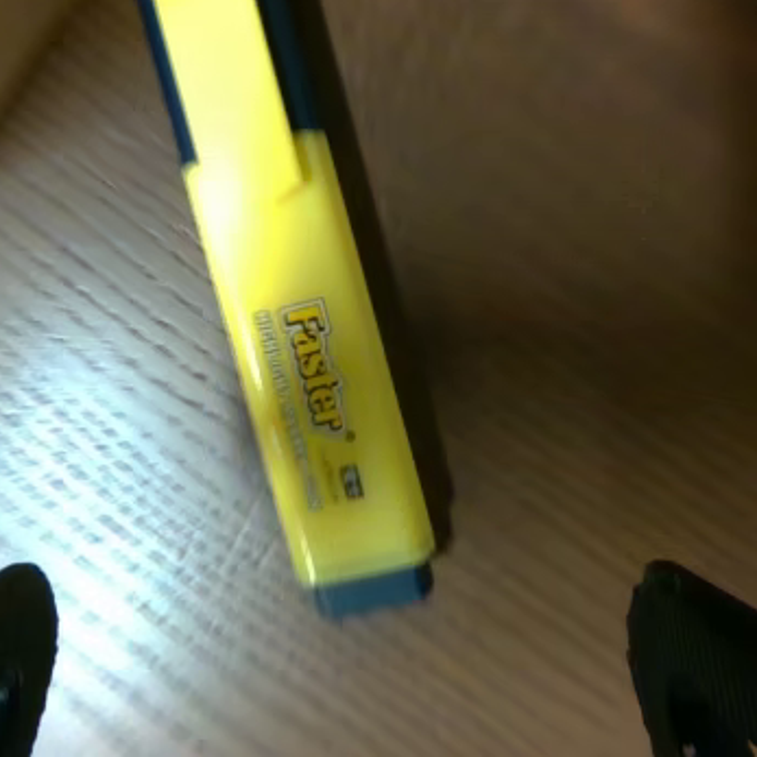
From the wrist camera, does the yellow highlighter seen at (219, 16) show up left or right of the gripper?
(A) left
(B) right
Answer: (A) left
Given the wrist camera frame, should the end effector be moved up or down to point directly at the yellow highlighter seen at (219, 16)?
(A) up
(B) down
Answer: (A) up
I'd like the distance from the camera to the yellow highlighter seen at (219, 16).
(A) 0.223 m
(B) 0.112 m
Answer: (B) 0.112 m
